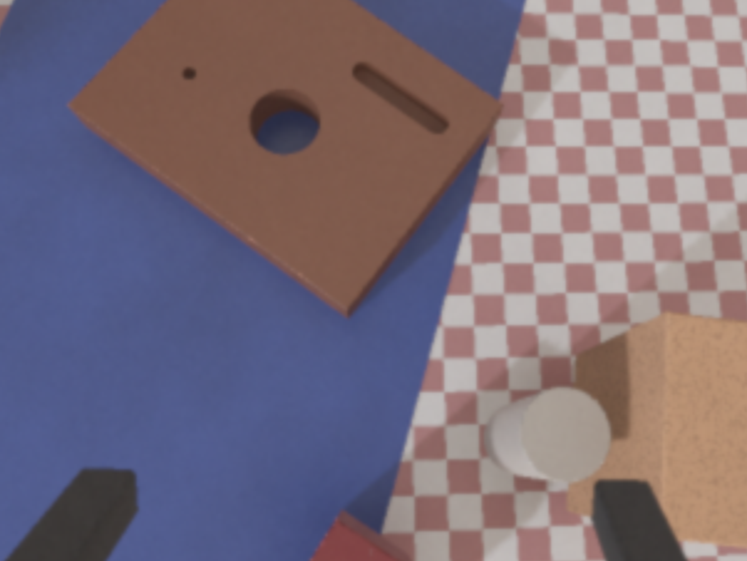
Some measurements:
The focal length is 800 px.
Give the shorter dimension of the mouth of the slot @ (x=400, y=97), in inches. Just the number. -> 0.4
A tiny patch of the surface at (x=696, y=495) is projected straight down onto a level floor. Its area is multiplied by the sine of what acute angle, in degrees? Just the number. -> 90
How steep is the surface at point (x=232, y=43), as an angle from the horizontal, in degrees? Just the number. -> 0
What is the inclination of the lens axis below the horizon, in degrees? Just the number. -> 78
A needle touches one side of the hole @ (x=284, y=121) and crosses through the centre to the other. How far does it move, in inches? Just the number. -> 1.2
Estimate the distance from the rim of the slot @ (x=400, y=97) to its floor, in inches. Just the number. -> 0.3
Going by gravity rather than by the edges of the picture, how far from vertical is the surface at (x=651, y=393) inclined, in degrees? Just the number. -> 0
